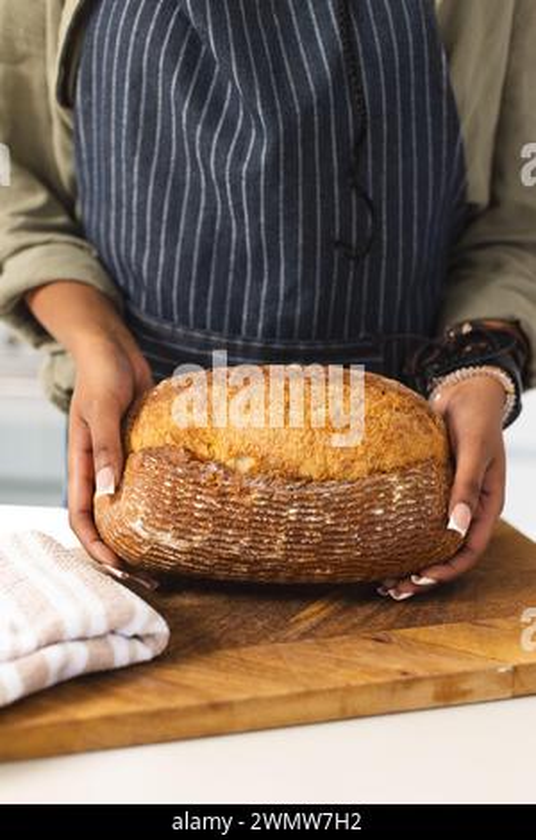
Tell me how wide the beaded bracelet at pixel (479, 372) is.
(A) 0.07m (B) 0.04m
Answer: (A) 0.07m
Give me the longest visible dimension of the bread loaf at pixel (281, 479).
(A) 0.25m (B) 0.52m
Answer: (A) 0.25m
Find the distance between the beaded bracelet at pixel (479, 372) and the camera.
(A) 0.35m (B) 0.71m (C) 3.05m (D) 1.48m
Answer: (D) 1.48m
What depth does the camera see the bread loaf at pixel (281, 479) at?
(A) 0.83m (B) 1.32m (C) 2.09m
Answer: (B) 1.32m
